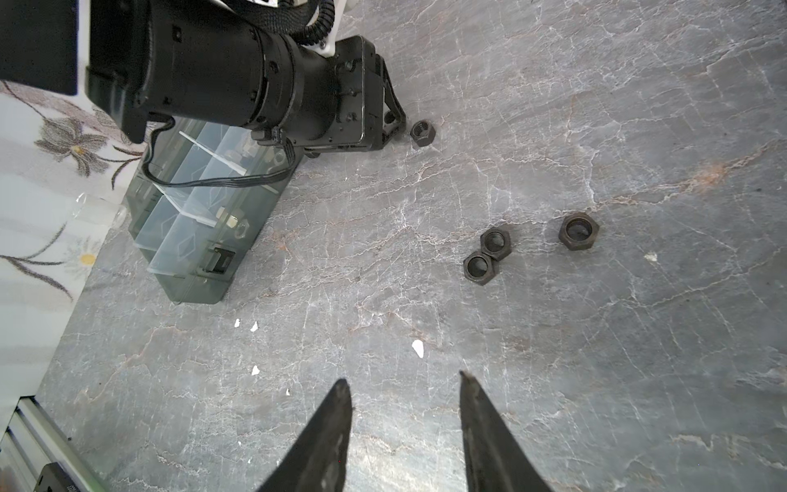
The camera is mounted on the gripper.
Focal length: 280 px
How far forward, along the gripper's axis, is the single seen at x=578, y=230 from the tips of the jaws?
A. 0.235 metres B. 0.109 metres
B.
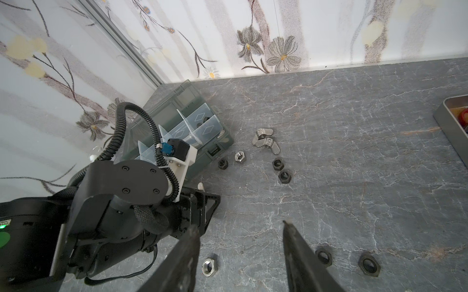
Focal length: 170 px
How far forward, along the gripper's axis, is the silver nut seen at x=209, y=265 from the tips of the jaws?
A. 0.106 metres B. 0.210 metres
A.
